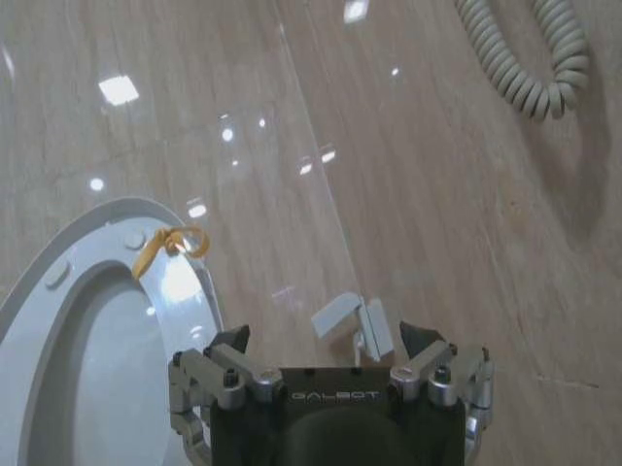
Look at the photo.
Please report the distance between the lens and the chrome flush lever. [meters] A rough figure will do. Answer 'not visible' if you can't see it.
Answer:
not visible
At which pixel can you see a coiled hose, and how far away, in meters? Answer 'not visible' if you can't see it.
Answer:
x=570, y=63, 0.19 m
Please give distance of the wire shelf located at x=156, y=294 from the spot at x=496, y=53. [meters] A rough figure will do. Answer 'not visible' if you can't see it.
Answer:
not visible
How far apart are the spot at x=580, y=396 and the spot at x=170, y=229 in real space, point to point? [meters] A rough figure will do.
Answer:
about 0.56 m
